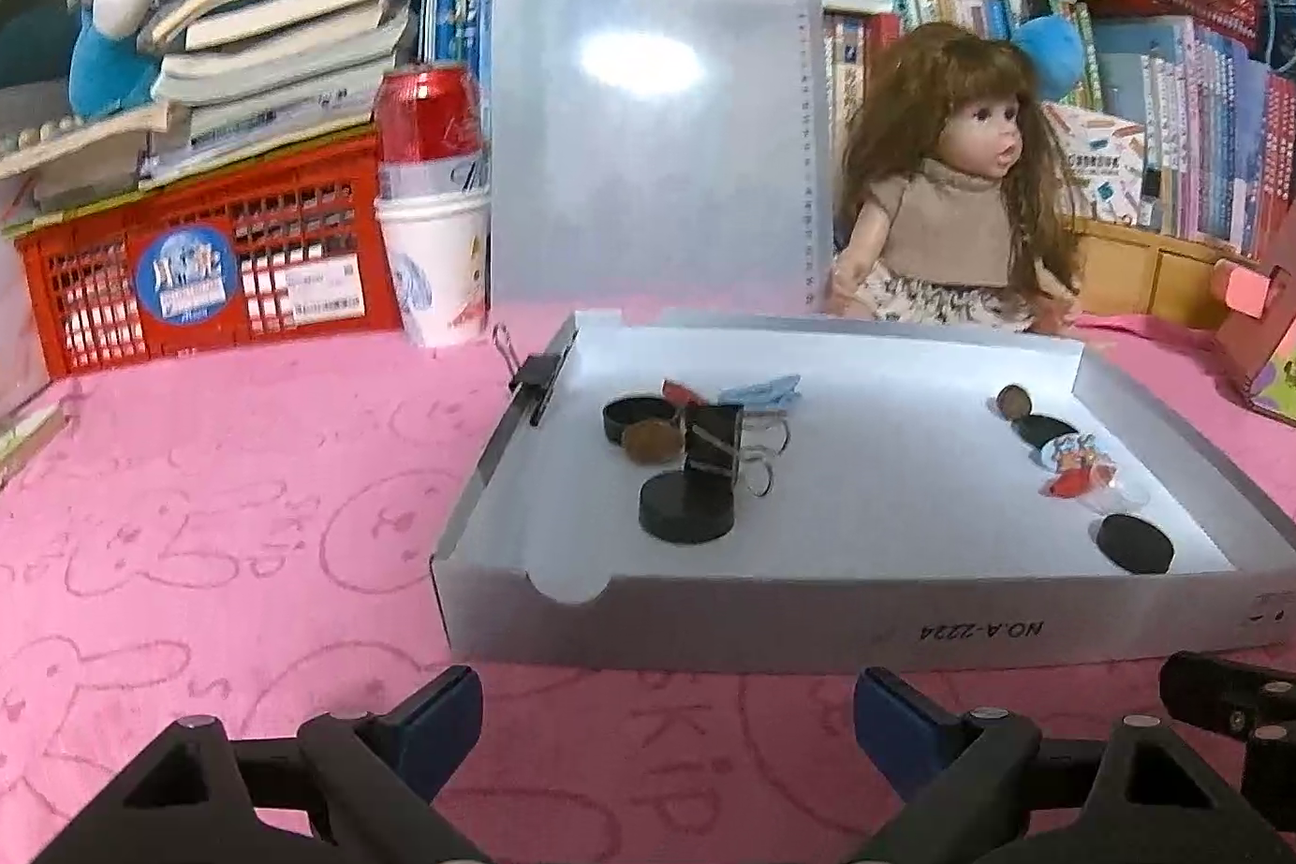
Prompt: Would turning the camera to the left make the shallow grey box at x=907, y=540 drift toward the edge of the frame?
Response: yes

Prompt: Turning the photo upside down by spinning it 180 degrees, on which side would the shallow grey box at x=907, y=540 appear, right or left?
Response: left

